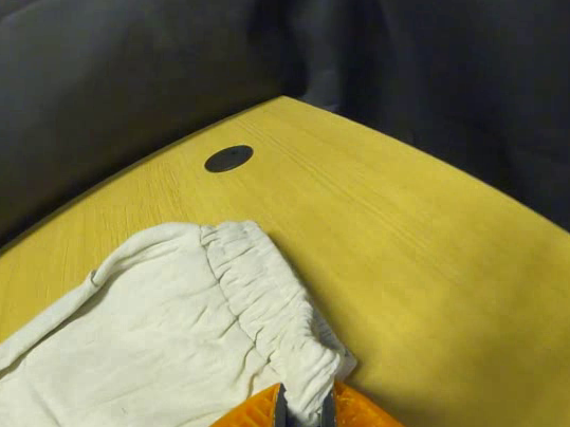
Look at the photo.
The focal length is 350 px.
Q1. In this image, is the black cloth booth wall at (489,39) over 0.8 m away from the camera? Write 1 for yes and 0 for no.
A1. 0

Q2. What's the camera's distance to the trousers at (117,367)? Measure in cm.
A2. I'd estimate 16.5 cm.

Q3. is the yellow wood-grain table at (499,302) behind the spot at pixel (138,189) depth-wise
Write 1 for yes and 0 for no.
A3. 0

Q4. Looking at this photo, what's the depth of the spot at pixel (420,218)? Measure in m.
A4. I'd estimate 0.228 m.

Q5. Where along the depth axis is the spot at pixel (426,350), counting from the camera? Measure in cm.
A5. 14.6 cm, roughly.

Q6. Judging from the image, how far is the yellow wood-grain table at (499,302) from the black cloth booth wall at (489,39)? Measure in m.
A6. About 0.450 m apart.

